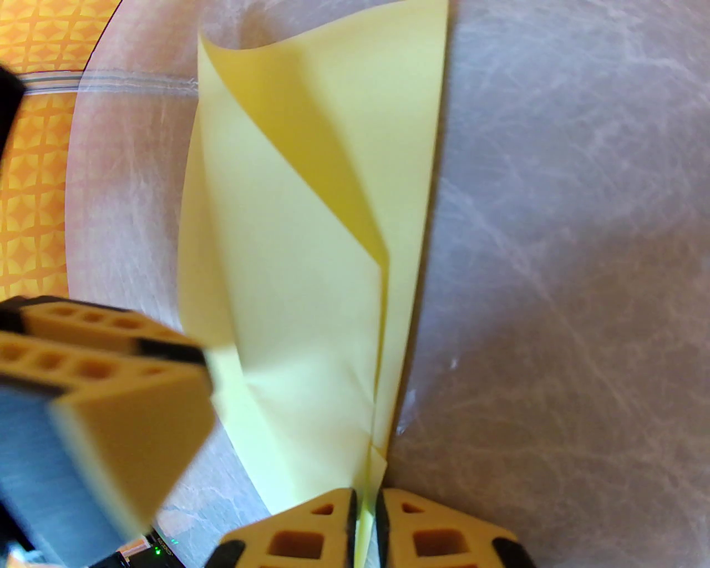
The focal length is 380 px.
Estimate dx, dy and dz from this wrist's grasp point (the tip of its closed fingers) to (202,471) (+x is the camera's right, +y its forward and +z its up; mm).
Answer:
(-84, 76, -38)

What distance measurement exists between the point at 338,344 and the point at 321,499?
0.038 meters

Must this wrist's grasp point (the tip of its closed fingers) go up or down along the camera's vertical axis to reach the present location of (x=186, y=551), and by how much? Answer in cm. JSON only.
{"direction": "down", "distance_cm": 19.1}

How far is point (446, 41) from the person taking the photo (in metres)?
0.058

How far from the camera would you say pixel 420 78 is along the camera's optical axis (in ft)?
0.207

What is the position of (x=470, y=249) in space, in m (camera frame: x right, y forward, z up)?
(0.020, 0.065, 0.010)

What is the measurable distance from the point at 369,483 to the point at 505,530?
38 millimetres

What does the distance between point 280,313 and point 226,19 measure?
0.116 meters

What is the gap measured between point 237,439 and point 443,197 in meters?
0.115

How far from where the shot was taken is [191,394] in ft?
0.242

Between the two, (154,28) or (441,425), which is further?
(154,28)

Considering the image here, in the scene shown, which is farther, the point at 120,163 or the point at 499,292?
the point at 120,163

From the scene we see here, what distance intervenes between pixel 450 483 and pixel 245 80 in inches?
4.84

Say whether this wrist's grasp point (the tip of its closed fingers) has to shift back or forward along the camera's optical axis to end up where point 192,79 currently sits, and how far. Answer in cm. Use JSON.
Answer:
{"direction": "forward", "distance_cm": 3.0}

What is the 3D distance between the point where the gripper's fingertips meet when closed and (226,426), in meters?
0.070

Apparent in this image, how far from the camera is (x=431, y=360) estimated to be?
74 mm

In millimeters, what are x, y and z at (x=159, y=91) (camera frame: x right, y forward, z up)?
(-102, 143, 109)

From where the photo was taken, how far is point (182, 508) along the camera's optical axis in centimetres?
22.2

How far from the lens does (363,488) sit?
9.1cm

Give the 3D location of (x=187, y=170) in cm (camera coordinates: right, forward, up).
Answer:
(-6.6, 12.5, 5.2)

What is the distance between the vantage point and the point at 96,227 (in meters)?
0.248

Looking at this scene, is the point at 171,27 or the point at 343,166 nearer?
the point at 343,166

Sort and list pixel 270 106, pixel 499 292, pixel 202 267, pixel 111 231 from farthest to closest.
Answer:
pixel 111 231, pixel 202 267, pixel 270 106, pixel 499 292

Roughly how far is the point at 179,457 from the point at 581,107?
0.103m

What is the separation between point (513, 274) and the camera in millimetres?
60

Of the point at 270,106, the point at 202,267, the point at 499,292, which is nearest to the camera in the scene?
the point at 499,292

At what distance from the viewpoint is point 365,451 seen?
88mm
